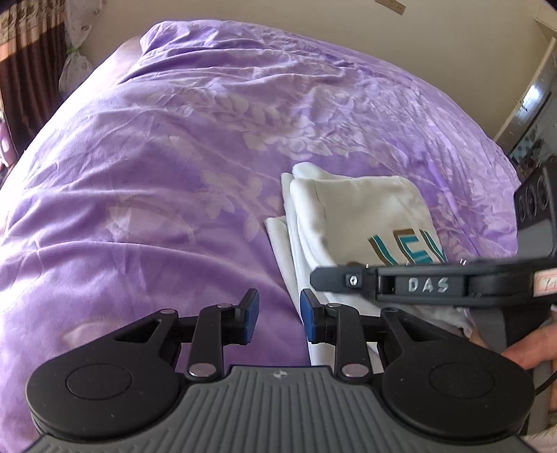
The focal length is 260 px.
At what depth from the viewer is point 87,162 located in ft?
0.646

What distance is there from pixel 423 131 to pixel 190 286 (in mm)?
692

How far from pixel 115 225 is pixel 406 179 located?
0.374m

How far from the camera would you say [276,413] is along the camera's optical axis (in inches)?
1.85

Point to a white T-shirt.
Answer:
(352,216)

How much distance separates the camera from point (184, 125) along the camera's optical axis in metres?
0.282

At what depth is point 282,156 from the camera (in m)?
0.340

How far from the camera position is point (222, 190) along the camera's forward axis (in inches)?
10.26

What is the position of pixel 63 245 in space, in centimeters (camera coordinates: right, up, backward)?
(-17.0, -1.0, -15.1)

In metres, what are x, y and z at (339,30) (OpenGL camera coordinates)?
(0.407, 1.364, -1.326)

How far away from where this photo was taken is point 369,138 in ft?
1.464

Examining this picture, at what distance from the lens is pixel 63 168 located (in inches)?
7.40

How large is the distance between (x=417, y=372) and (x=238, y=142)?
32.1cm

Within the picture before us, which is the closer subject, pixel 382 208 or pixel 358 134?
pixel 382 208

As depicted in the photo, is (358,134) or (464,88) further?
(464,88)

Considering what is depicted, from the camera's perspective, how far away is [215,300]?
185mm

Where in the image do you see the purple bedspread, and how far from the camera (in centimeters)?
(174, 156), 24.5 centimeters

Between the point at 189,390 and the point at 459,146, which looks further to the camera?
the point at 459,146

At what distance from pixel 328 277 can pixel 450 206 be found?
1.346ft
